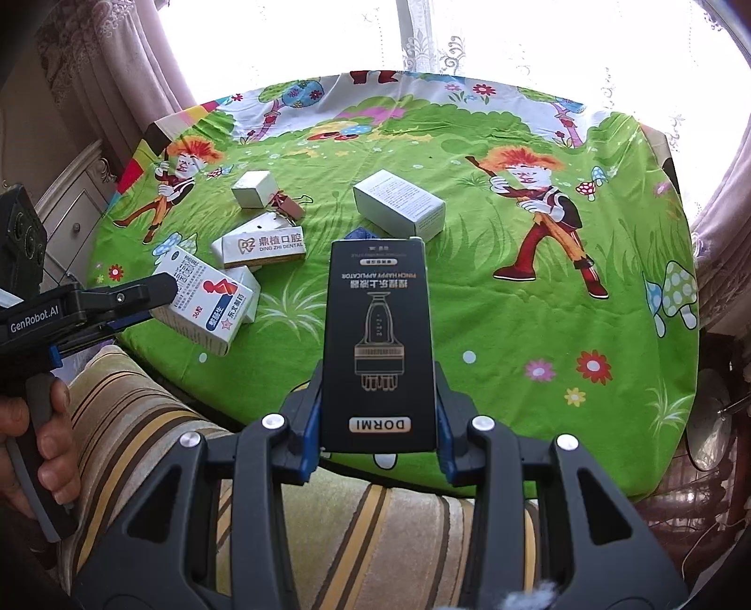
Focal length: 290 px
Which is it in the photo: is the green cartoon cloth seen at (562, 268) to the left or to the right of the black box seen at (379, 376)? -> right
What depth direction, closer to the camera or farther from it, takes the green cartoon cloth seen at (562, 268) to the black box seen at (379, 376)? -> closer
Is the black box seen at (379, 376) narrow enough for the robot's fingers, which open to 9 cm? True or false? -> true
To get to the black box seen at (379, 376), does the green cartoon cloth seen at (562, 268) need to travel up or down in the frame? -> down
